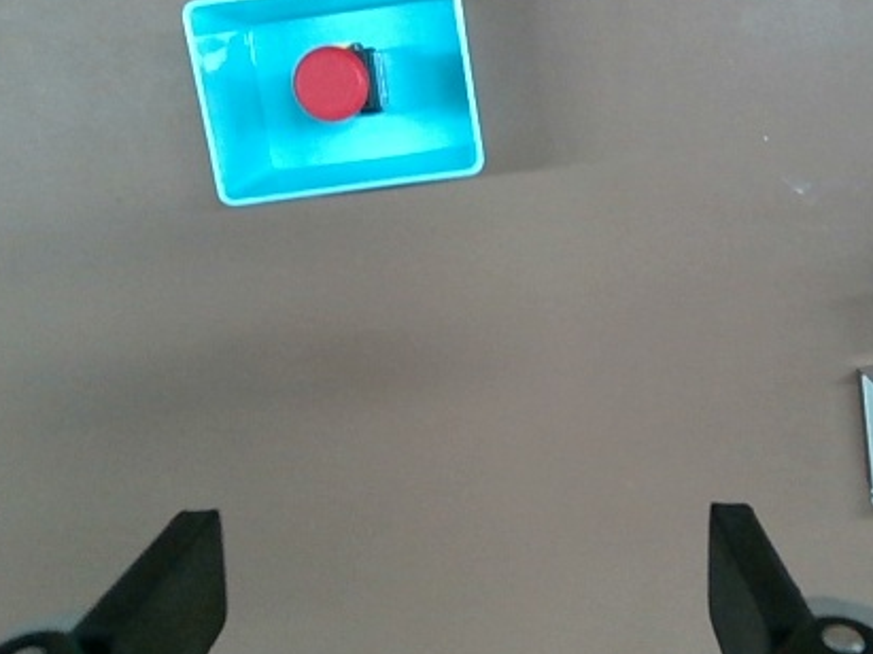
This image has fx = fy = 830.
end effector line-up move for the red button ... Left 88 millimeters, up 109 millimeters
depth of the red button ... 417 millimeters
